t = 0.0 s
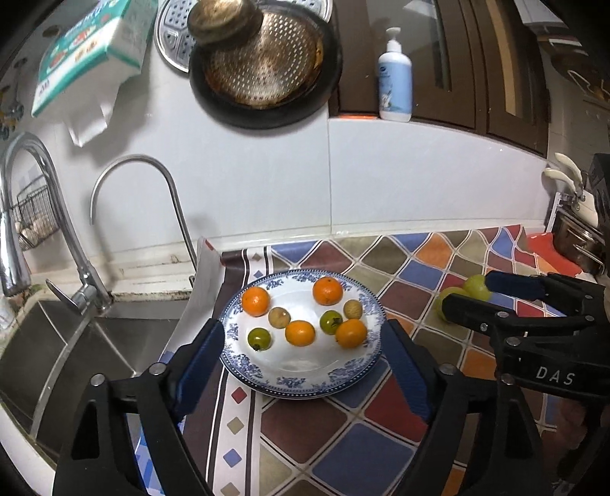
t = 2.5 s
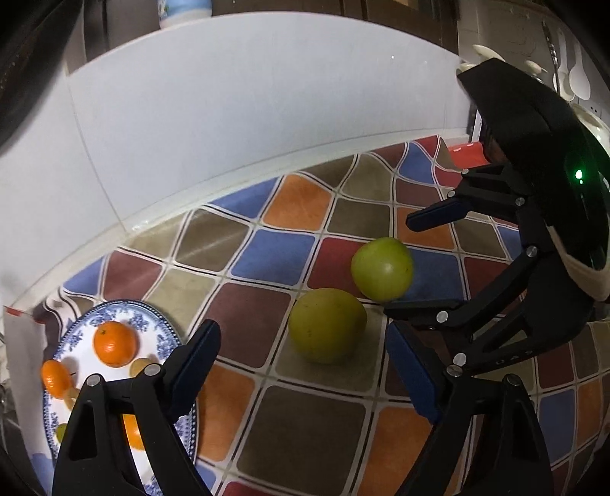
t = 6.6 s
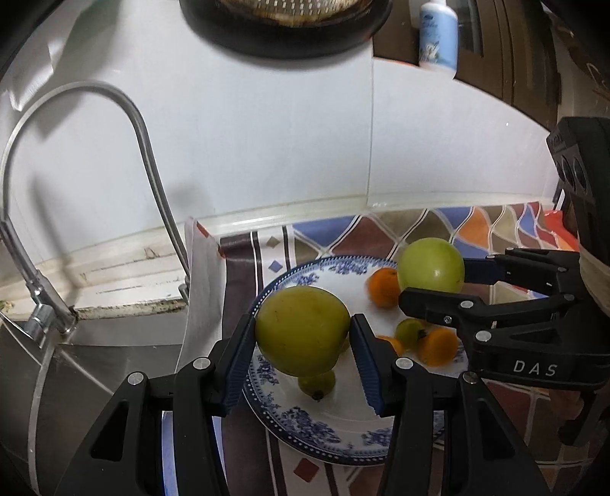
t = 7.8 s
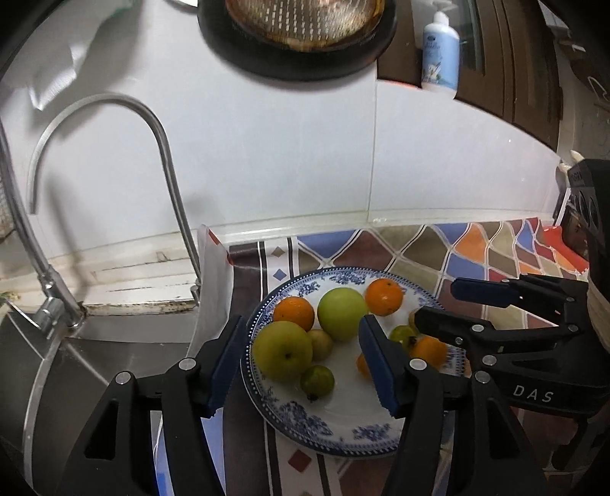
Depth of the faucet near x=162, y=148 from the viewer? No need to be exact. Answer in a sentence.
The faucet near x=162, y=148 is at a depth of 15 centimeters.
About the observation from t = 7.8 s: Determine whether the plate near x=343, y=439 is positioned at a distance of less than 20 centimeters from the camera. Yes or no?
yes
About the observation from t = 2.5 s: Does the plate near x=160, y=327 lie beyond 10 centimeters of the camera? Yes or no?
yes
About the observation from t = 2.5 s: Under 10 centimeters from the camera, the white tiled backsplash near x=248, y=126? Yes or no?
no
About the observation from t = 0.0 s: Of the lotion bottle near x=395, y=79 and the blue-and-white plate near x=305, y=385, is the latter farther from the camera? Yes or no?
no
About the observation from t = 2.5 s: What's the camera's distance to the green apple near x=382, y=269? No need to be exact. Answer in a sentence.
In camera coordinates, the green apple near x=382, y=269 has a depth of 16 centimeters.
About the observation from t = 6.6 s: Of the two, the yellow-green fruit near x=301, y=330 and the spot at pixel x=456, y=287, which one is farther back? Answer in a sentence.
As for the yellow-green fruit near x=301, y=330 and the spot at pixel x=456, y=287, the farther away is the spot at pixel x=456, y=287.
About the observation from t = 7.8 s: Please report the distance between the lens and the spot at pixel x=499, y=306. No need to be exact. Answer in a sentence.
The range from the camera to the spot at pixel x=499, y=306 is 13 centimeters.
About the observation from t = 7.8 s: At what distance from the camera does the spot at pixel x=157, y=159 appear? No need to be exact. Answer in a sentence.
The camera sees the spot at pixel x=157, y=159 at a depth of 23 centimeters.
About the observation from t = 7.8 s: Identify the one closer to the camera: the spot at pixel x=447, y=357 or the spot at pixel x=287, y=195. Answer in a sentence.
Out of the spot at pixel x=447, y=357 and the spot at pixel x=287, y=195, closest to the camera is the spot at pixel x=447, y=357.
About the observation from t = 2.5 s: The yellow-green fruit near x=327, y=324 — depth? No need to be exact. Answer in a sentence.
In camera coordinates, the yellow-green fruit near x=327, y=324 has a depth of 13 centimeters.
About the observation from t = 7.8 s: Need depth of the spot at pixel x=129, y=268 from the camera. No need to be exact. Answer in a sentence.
The camera depth at the spot at pixel x=129, y=268 is 30 centimeters.
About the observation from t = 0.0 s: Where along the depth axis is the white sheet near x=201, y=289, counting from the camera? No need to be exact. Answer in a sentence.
Measured from the camera, the white sheet near x=201, y=289 is 32 centimeters away.
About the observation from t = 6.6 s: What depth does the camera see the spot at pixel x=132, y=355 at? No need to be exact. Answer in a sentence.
The spot at pixel x=132, y=355 has a depth from the camera of 21 centimeters.
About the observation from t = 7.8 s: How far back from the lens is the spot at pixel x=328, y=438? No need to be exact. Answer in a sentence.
The z-distance from the camera to the spot at pixel x=328, y=438 is 13 centimeters.
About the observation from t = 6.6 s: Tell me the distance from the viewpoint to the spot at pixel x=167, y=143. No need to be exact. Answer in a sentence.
The camera sees the spot at pixel x=167, y=143 at a depth of 21 centimeters.
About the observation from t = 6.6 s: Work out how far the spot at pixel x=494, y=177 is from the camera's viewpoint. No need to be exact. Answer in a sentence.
The distance from the camera to the spot at pixel x=494, y=177 is 32 centimeters.
